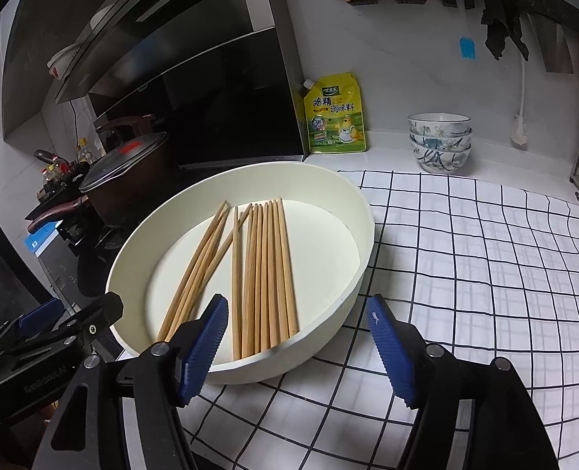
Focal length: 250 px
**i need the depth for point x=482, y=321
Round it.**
18 cm.

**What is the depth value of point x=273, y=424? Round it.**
16 cm.

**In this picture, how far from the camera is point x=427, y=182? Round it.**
34 cm.

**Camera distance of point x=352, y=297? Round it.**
17 cm.

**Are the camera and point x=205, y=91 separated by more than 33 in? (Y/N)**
N.

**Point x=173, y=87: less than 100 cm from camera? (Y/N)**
Y.

